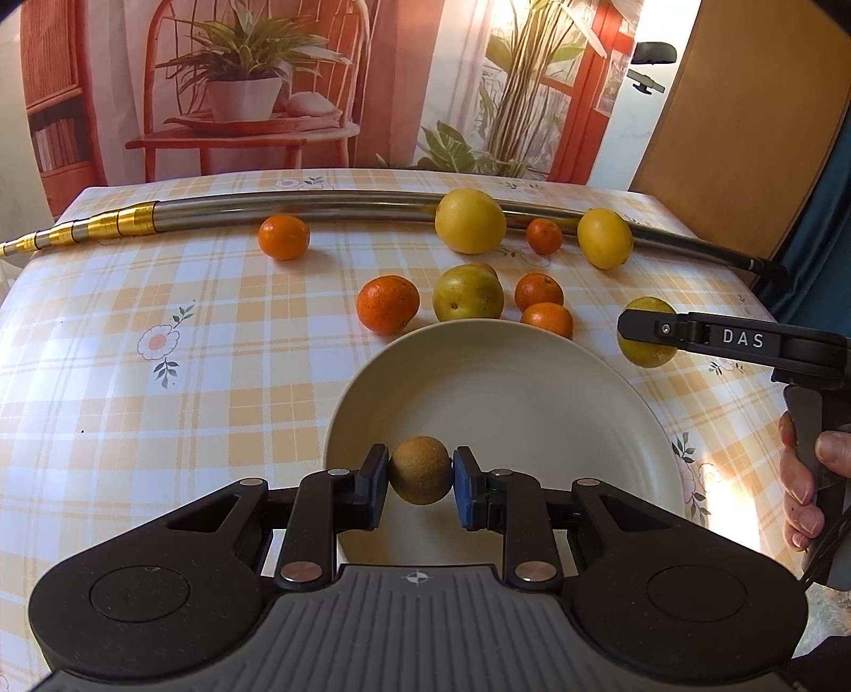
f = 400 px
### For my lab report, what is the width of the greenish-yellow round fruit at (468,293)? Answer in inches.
1.8 inches

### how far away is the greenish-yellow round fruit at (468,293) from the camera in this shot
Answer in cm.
23.9 centimeters

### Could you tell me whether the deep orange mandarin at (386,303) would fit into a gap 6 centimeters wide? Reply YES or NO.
YES

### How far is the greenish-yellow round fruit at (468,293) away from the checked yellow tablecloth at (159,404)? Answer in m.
0.197 meters

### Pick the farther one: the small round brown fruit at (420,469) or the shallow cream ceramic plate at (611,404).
the shallow cream ceramic plate

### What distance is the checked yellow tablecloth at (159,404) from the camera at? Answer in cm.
19.5 centimeters

